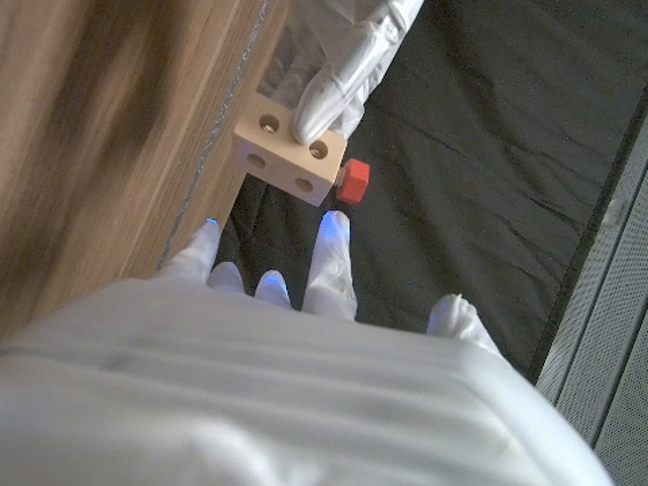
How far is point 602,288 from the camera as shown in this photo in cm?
131.1

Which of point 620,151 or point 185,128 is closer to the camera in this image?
point 185,128

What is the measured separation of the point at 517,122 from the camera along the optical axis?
2.507ft

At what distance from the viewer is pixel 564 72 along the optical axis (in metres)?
0.779

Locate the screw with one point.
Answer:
(353,180)

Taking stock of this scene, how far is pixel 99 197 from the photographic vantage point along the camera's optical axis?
0.786 ft

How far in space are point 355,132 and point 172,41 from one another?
1.673ft

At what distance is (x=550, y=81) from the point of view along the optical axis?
774mm

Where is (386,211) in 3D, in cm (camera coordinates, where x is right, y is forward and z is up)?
(14.4, 72.3, 6.8)

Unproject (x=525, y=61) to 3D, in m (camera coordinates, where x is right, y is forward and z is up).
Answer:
(0.472, 0.767, 0.395)

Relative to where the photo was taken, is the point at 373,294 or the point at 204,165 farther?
the point at 373,294

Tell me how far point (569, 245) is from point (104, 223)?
37.01 inches

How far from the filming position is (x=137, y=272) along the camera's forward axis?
349 millimetres

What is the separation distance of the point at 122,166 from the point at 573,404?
66.37 inches

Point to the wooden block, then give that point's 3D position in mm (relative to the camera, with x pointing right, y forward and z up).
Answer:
[289, 150], at (-20, 169, 48)

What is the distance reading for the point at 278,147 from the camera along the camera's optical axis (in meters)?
0.166

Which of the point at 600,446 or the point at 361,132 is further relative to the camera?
the point at 600,446

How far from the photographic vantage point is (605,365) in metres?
1.289

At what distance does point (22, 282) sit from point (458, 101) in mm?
829
